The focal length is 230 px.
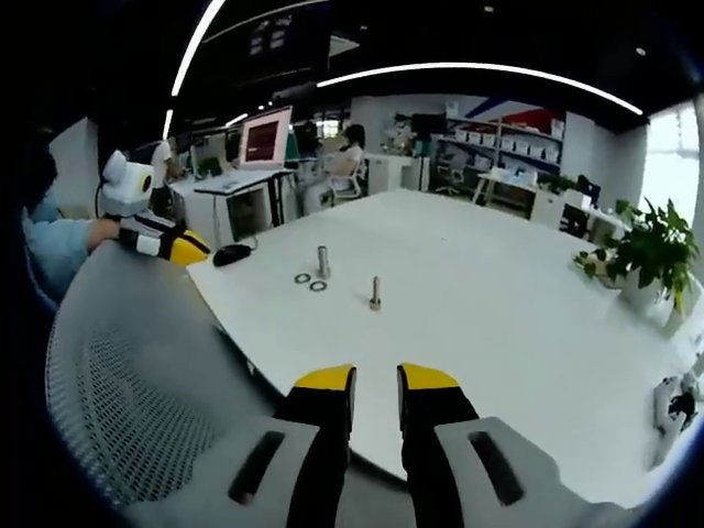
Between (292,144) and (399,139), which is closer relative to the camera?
(292,144)

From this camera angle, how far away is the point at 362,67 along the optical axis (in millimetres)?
3599

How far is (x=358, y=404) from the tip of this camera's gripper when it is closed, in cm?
17.0

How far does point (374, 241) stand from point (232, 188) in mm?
474

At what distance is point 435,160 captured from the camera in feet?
16.453

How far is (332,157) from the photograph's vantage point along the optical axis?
223.4 cm

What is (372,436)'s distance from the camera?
0.685 ft

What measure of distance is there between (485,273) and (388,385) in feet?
1.260

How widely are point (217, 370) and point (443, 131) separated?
4536 mm

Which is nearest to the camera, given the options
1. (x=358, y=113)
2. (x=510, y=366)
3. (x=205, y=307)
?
(x=510, y=366)

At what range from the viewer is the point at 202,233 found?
173.0 centimetres

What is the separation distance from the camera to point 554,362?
27.2 centimetres

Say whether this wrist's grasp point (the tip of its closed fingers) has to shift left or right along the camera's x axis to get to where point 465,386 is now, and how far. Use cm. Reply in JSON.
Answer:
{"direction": "right", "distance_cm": 12.0}

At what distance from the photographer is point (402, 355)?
31.7 cm

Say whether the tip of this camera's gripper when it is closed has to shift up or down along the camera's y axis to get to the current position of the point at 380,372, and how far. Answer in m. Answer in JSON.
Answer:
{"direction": "down", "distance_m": 0.095}

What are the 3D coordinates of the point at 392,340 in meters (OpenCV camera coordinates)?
(0.036, 0.121, 0.345)

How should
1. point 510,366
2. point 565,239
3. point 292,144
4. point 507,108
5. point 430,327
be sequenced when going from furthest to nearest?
1. point 507,108
2. point 292,144
3. point 565,239
4. point 430,327
5. point 510,366

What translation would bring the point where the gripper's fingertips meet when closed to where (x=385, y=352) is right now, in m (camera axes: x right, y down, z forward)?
(0.013, 0.078, 0.196)

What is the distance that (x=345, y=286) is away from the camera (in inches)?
18.44

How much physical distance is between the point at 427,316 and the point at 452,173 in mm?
5274

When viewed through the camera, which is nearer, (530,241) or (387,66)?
(530,241)

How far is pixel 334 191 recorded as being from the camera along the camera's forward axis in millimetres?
2439

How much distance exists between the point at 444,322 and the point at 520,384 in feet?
0.565

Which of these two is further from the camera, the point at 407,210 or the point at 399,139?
the point at 399,139

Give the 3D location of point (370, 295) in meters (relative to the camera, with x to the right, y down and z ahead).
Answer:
(0.002, 0.064, 0.445)

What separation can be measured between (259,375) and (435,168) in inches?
218.19

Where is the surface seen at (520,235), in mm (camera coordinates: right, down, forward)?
(590, -102, 763)
